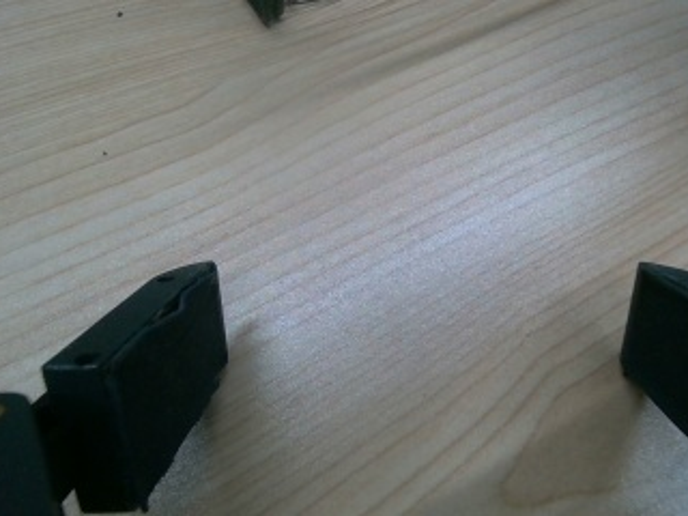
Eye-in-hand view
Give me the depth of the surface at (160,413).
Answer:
approximately 7.0 cm
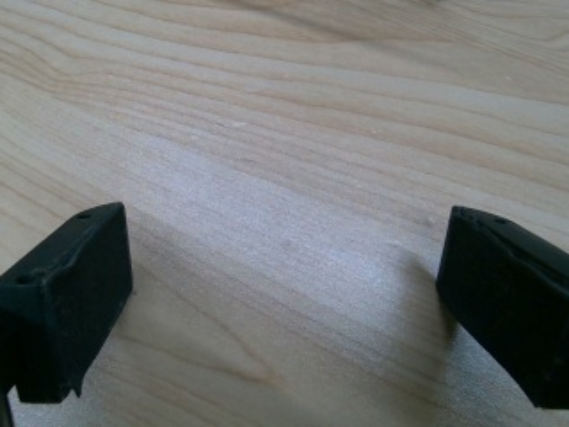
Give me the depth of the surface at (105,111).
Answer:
approximately 12.3 cm
